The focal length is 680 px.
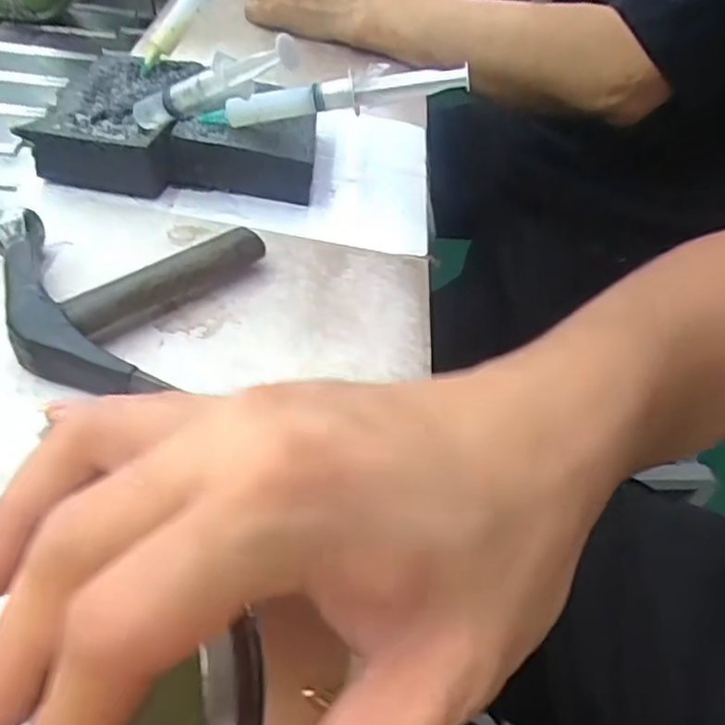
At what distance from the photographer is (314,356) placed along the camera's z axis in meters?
0.330

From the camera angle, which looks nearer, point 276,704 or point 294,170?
point 276,704

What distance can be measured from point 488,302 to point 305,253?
0.573 m

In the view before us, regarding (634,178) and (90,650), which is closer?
(90,650)

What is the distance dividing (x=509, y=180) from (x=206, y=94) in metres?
0.454

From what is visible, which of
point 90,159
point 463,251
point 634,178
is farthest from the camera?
point 463,251

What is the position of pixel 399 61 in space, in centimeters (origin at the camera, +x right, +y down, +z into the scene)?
(3.3, -27.0, 60.6)

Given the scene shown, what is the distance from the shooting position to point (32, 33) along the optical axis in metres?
0.743

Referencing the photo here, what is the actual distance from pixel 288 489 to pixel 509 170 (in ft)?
2.182

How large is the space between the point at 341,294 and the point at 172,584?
0.250 m

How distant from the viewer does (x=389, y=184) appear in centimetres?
46.2

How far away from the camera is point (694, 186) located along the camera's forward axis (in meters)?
0.773

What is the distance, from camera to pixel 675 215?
80.9 cm

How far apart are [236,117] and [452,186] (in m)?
0.372

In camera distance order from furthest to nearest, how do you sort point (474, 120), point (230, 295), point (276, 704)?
1. point (474, 120)
2. point (230, 295)
3. point (276, 704)

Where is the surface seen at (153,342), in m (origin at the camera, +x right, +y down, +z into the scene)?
(-0.102, -0.010, 0.330)

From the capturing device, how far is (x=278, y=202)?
423mm

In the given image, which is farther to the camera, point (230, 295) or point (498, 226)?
point (498, 226)

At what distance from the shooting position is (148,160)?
15.46 inches

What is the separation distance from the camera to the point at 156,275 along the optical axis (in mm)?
331

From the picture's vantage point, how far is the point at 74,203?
1.340ft

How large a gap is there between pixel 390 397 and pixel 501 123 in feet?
1.828

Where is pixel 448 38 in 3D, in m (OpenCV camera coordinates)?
(0.072, -0.268, 0.559)
